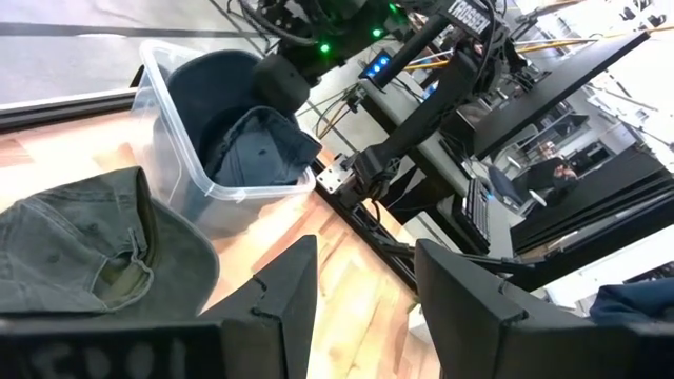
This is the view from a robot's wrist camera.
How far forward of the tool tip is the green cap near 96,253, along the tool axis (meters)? I'd say 0.235 m.
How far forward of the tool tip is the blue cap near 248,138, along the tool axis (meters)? I'd say 0.349 m.
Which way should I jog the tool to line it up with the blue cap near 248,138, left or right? It's left for the blue cap near 248,138.
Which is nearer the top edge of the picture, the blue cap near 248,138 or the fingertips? The blue cap near 248,138 is nearer the top of the picture than the fingertips.
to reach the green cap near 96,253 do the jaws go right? No.
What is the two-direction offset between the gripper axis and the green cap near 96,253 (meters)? The gripper should go 0.284 m to the left and 0.137 m down.
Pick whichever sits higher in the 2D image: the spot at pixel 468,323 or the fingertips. In the 2D image, the fingertips appear higher than the spot at pixel 468,323.
